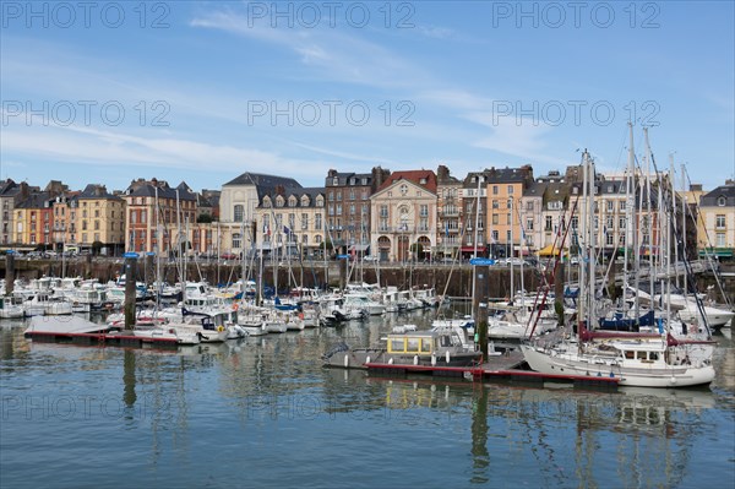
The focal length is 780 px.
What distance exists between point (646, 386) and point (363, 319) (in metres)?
34.4

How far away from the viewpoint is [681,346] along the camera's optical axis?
36438mm

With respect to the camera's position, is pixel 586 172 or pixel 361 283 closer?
pixel 586 172

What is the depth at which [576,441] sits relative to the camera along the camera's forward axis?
85.9ft

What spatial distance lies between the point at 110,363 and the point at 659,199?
31949mm

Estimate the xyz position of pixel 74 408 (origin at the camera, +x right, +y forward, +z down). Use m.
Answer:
(-11.34, 30.14, 6.34)

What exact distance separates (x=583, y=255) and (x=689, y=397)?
9863 mm

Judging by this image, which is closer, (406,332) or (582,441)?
(582,441)

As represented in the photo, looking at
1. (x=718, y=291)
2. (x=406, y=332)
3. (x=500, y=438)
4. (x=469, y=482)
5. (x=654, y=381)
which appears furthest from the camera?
(x=718, y=291)

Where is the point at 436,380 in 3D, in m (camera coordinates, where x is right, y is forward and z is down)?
(3.21, 36.22, 6.31)

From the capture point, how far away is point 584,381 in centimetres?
3428

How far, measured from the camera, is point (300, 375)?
37.8m

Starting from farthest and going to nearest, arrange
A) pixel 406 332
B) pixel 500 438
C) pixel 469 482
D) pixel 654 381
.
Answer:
pixel 406 332, pixel 654 381, pixel 500 438, pixel 469 482

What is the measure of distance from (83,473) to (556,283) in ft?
132

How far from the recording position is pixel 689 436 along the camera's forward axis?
26.7 m

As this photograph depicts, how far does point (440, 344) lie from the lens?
38.3 meters

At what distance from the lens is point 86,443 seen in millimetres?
25531

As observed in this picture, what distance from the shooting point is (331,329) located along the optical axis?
194 ft

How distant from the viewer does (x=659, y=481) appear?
22328mm

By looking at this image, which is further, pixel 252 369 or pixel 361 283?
pixel 361 283

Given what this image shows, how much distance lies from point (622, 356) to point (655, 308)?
22284 millimetres

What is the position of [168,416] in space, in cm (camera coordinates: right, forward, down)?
(-750, 2939, 646)

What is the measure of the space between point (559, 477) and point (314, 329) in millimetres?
36877
